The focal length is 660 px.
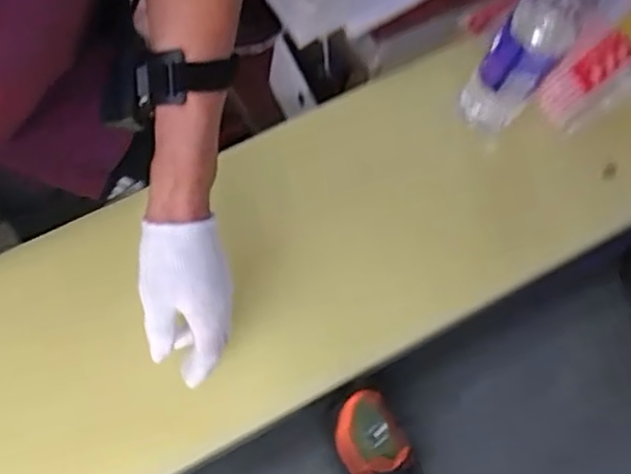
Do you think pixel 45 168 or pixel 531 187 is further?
pixel 531 187

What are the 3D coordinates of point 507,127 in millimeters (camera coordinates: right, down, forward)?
(191, -109, 770)

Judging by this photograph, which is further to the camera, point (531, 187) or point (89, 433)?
point (531, 187)

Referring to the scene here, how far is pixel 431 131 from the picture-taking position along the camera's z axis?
2.546ft

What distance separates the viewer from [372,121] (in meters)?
0.771

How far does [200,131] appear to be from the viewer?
1.534 feet

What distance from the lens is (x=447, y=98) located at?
78.0 cm

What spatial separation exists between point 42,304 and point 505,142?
534 millimetres

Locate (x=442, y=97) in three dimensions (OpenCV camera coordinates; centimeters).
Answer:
(12.6, -14.5, 78.0)

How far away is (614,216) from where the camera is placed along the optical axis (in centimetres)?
75.4

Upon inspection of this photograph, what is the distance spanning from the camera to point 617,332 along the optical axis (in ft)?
2.396

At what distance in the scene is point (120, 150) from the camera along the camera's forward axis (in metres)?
0.557

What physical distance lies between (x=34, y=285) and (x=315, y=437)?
1.166 ft

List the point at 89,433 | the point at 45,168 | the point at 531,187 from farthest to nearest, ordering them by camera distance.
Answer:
the point at 531,187
the point at 89,433
the point at 45,168

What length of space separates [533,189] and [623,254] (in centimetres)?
10.8

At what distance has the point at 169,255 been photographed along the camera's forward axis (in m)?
0.478

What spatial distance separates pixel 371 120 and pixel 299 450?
1.203 feet

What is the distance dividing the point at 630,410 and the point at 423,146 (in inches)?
13.24

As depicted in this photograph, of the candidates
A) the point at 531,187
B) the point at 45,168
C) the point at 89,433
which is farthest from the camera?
the point at 531,187

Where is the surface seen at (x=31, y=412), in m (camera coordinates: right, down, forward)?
(-0.310, 0.191, 0.659)

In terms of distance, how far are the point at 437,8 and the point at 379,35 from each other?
2.60 inches

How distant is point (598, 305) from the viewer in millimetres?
738
